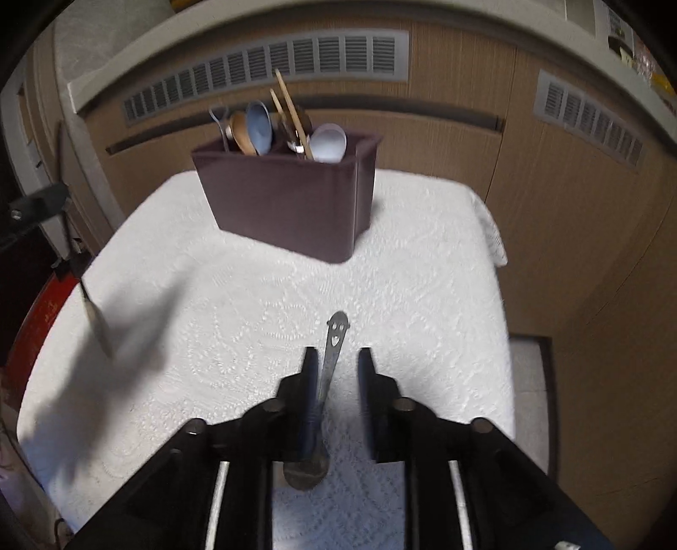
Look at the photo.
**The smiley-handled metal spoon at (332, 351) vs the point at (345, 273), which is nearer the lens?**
smiley-handled metal spoon at (332, 351)

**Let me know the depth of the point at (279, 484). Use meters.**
0.127

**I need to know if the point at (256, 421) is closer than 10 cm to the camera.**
Yes.

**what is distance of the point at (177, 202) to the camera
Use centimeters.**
35.2

